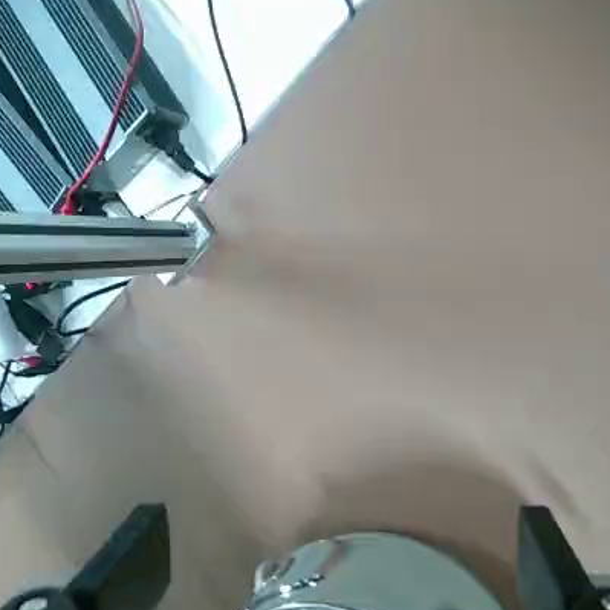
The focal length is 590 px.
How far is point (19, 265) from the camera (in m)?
0.385
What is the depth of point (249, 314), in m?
0.582
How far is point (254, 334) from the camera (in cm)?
58.2
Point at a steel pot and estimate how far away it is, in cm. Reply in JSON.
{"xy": [389, 587], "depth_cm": 45.1}
